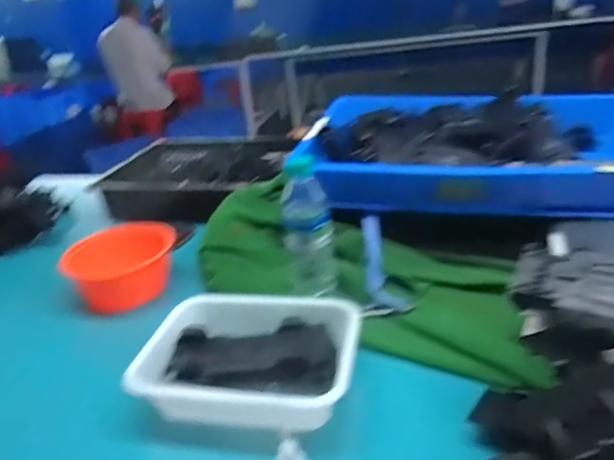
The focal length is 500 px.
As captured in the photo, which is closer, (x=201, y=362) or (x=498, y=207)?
(x=201, y=362)

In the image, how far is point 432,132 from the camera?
840 millimetres

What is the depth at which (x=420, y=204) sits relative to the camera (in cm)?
71.9

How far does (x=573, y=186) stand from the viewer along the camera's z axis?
680 millimetres

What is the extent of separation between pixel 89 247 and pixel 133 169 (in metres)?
0.434

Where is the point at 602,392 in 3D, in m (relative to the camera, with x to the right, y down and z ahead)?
(0.194, 0.106, 0.326)

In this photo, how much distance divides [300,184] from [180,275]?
1.069 ft

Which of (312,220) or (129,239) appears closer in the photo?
(312,220)

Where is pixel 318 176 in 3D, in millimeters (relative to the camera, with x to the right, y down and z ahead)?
(15, -72, 665)

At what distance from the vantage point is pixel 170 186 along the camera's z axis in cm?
105.7

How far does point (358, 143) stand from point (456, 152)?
160 mm

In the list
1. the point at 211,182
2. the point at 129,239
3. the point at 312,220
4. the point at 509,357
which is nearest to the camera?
the point at 509,357

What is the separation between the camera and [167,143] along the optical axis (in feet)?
4.101

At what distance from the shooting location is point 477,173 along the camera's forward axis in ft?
2.279

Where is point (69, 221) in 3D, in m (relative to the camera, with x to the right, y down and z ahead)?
(-0.534, -0.018, 1.118)

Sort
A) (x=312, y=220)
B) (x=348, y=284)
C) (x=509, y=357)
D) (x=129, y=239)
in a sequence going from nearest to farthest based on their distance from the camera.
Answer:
1. (x=509, y=357)
2. (x=312, y=220)
3. (x=348, y=284)
4. (x=129, y=239)

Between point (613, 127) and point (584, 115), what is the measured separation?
0.050 metres

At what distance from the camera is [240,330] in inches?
25.00

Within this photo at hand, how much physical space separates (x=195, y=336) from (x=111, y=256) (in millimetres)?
263

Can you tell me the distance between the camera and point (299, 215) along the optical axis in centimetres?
66.9

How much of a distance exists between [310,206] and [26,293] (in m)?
0.515

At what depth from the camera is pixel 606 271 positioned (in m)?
0.453

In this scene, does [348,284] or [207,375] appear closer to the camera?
[207,375]
